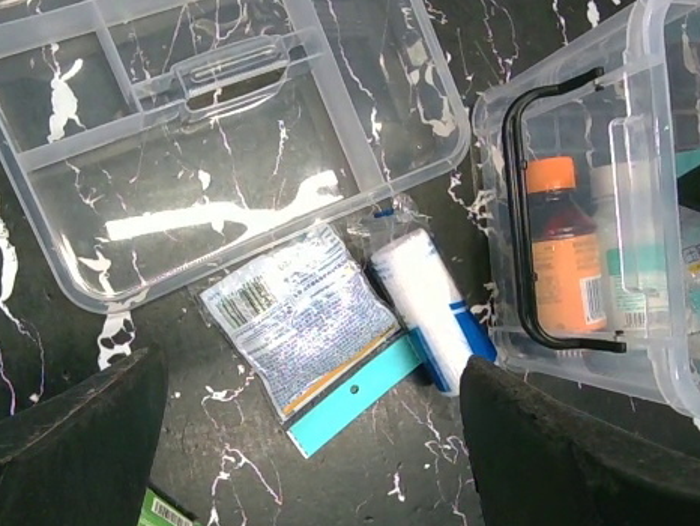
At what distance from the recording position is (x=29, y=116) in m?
0.250

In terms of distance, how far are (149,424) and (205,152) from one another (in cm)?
17.1

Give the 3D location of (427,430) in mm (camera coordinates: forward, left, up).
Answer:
(310, -41, -89)

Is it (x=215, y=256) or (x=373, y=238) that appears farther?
(x=373, y=238)

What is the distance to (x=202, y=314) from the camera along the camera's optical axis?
0.892 feet

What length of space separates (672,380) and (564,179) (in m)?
0.113

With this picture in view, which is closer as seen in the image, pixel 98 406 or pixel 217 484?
pixel 98 406

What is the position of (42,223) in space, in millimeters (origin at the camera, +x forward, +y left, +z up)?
(243, 130, 17)

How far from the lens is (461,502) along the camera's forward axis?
31.5 centimetres

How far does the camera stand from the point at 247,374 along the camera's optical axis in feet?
0.912

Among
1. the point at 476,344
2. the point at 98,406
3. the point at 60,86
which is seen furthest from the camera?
the point at 476,344

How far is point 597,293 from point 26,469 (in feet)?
0.903

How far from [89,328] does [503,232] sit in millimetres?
217

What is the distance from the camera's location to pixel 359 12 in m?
0.307

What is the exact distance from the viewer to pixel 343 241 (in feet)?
0.953

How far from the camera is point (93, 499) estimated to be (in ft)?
0.323

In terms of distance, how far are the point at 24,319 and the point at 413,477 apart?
20.4cm

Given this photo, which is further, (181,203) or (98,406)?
(181,203)

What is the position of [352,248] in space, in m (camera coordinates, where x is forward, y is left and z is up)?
(0.297, -0.001, 0.007)

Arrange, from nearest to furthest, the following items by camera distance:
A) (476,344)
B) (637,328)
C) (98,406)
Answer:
1. (98,406)
2. (637,328)
3. (476,344)

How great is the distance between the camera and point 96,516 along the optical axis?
0.100 metres

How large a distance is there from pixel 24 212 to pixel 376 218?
16.1 cm

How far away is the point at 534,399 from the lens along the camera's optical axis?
109 mm
